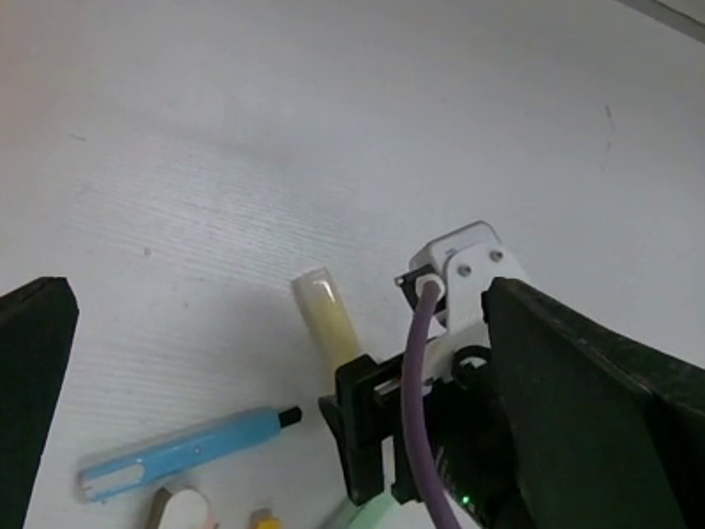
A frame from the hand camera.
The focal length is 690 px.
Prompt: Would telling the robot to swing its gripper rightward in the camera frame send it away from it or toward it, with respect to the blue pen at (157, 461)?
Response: Away from it

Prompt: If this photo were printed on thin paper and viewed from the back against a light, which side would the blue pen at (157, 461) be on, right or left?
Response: Right

